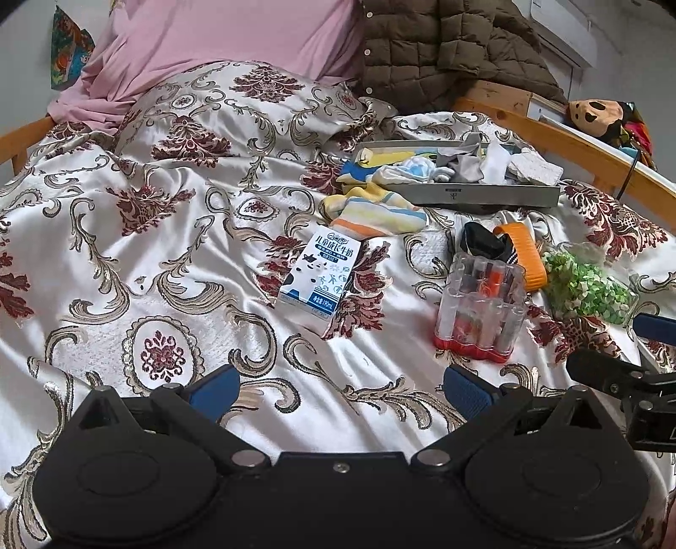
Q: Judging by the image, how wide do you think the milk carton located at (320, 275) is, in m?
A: I'd put it at 0.054 meters.
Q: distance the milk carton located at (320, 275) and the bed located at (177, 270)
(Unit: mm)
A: Roughly 147 millimeters.
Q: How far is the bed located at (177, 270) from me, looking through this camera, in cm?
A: 29.0 centimeters, roughly.
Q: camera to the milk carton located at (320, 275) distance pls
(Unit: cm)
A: About 29.8 centimeters.
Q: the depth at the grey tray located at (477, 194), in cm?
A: Looks like 42.9 centimeters.
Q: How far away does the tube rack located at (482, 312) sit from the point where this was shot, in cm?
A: 24.5 centimeters from the camera.
